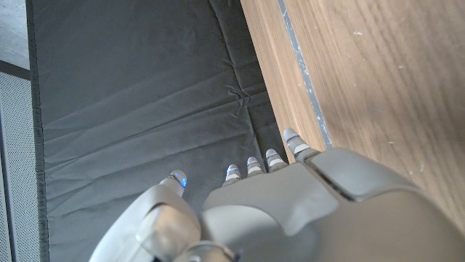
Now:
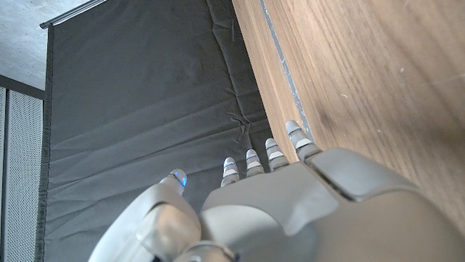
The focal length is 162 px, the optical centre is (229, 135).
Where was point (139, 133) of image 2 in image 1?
[133, 110]
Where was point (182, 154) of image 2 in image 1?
[179, 130]
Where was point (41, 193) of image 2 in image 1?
[39, 173]
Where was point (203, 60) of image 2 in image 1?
[197, 28]
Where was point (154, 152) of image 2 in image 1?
[149, 129]
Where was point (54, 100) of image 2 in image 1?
[41, 77]
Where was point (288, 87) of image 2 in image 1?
[290, 45]
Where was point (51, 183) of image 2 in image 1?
[47, 163]
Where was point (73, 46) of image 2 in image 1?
[54, 18]
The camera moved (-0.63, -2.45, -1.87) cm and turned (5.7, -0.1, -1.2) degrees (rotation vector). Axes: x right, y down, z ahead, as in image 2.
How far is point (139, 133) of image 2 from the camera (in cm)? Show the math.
Same point in image 1: (133, 110)
Lens distortion: small
Without the rotation = (133, 110) rotated by (-5.7, 0.1, 1.2) degrees = (135, 124)
Parallax in y = 124 - 133 = -9 px, too small to triangulate
Depth by eye ~ 58.3 cm
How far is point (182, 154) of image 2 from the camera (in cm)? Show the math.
Same point in image 1: (179, 130)
Lens distortion: small
Without the rotation = (179, 130) rotated by (-5.7, 0.1, 1.2) degrees = (179, 145)
Parallax in y = 145 - 154 = -9 px, too small to triangulate
Depth by eye ~ 54.9 cm
